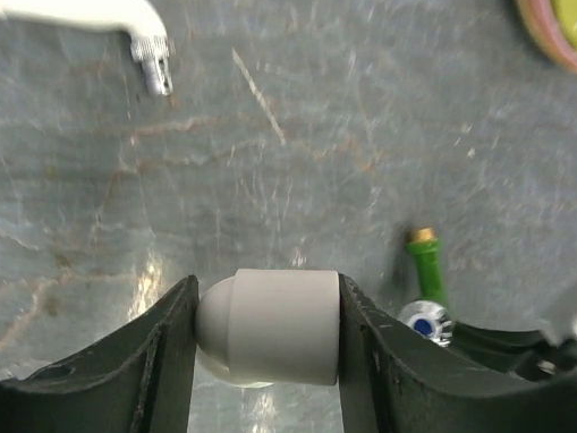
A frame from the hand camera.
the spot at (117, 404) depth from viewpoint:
6.0 centimetres
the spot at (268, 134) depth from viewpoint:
29.9 centimetres
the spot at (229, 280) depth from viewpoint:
13.6 centimetres
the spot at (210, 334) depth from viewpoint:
12.9 centimetres
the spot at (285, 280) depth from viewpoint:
13.4 centimetres
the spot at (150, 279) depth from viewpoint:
25.7 centimetres
